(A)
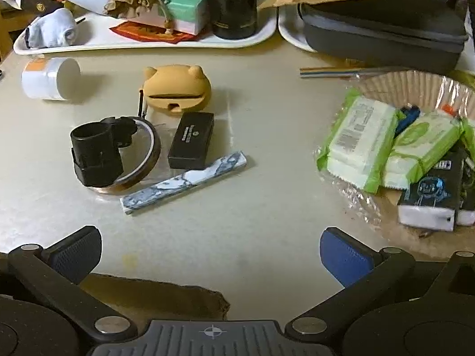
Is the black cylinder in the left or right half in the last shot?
Left.
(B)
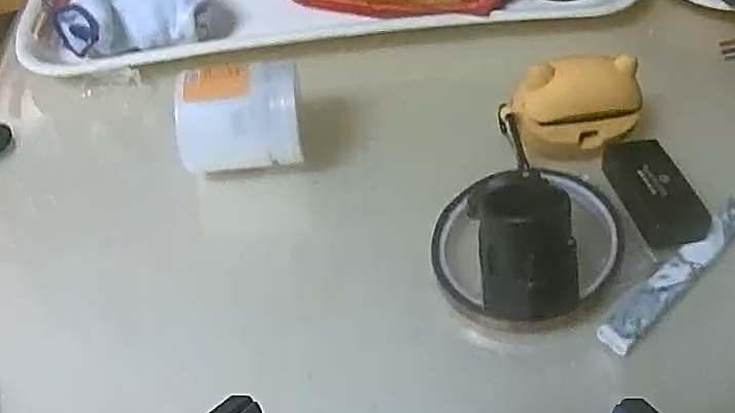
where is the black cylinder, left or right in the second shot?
Right.
